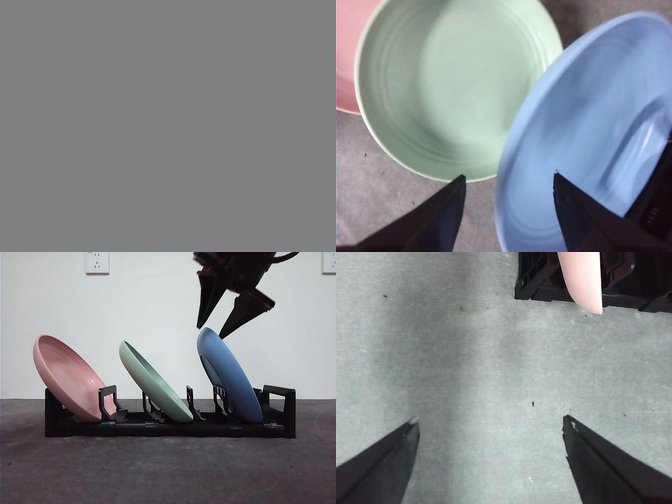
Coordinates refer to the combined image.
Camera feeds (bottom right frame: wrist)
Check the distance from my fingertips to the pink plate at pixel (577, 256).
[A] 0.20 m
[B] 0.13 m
B
